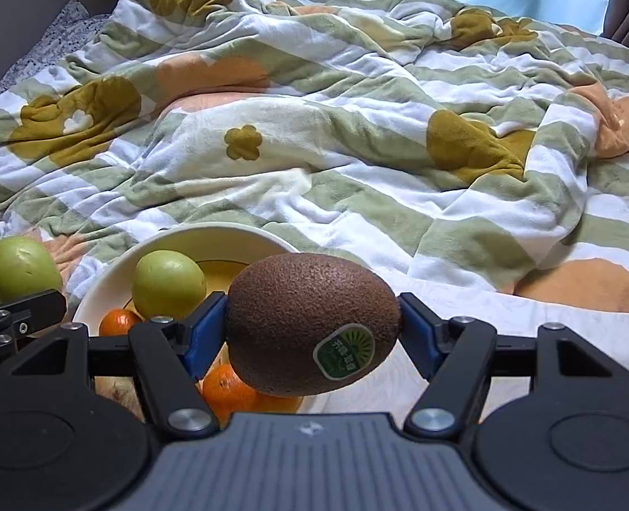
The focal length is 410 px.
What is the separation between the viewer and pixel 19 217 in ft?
2.105

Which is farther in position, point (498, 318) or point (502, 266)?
point (502, 266)

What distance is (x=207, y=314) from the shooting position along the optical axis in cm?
11.8

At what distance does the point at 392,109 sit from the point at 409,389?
1.631ft

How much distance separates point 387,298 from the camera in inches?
5.01

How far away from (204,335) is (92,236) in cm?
60.5

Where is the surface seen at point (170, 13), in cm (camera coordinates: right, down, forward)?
(-34.1, -55.7, 80.4)

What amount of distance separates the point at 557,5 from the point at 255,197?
3.830 ft

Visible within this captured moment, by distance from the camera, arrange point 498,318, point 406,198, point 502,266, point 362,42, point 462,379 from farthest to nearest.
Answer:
point 362,42 > point 406,198 > point 502,266 > point 498,318 > point 462,379

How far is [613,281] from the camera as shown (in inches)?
16.22

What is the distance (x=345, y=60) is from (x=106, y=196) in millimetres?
516

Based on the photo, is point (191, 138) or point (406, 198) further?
point (191, 138)

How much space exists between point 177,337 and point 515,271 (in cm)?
44.3

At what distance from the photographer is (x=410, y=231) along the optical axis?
1.763ft

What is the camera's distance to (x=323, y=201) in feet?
1.955

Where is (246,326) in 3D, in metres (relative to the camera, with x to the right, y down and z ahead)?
(-0.020, 0.021, 0.120)

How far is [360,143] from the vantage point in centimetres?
62.4

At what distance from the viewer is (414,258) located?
19.28 inches

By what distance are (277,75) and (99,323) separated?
2.027ft

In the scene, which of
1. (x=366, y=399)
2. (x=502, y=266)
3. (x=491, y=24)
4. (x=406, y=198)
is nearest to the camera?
(x=366, y=399)

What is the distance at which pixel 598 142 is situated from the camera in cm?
56.4

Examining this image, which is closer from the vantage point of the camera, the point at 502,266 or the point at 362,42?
the point at 502,266

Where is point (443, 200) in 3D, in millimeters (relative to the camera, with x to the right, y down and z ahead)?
(182, -75, 563)
